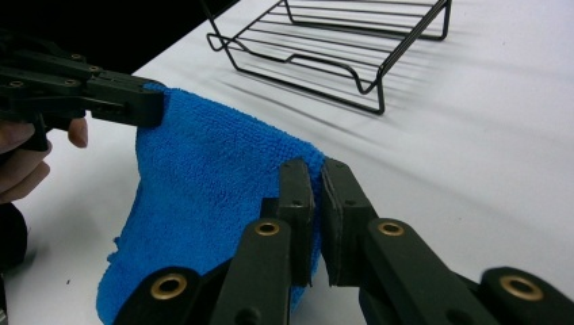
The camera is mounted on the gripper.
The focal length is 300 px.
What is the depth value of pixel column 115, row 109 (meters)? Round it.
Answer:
0.17 meters from the camera.
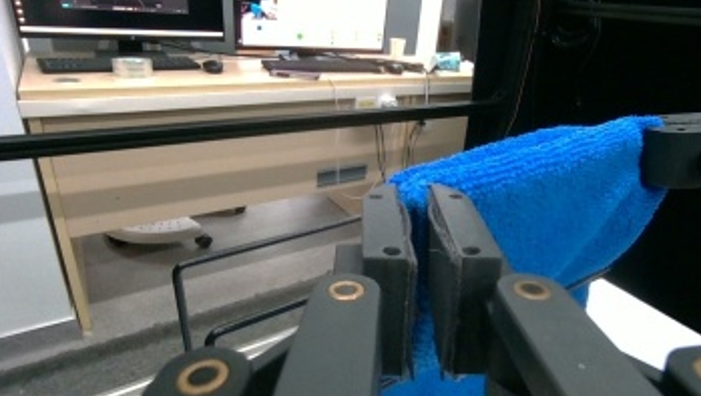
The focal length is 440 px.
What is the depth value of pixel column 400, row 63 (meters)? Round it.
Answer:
1.85 meters from the camera.
